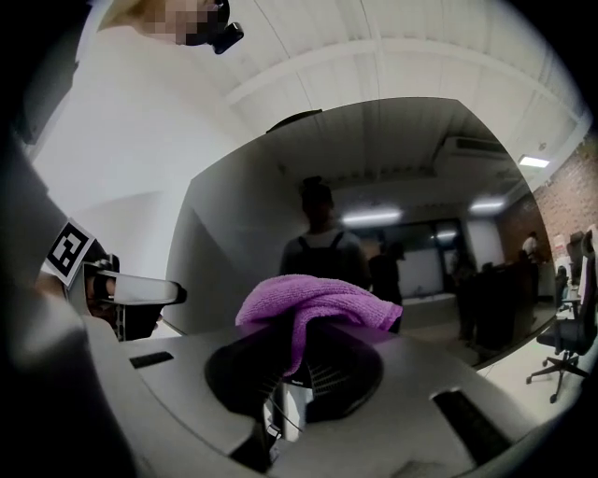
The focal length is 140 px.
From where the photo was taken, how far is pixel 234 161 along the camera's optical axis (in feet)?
1.423

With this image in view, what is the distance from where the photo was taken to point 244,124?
118.2 centimetres

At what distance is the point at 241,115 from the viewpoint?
1.177 m

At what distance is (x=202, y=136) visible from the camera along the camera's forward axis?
2.500ft

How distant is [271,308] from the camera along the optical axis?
0.095 m

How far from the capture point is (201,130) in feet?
2.451

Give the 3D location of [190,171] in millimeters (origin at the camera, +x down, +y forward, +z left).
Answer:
(-431, 702, 691)

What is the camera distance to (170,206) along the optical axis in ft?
1.906

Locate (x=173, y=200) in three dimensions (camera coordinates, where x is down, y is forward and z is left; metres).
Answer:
(-0.215, 0.598, 0.688)

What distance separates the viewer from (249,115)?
1204 millimetres

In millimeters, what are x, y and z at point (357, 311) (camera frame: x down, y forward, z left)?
(50, 89, -40)

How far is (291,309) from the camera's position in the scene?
0.317ft
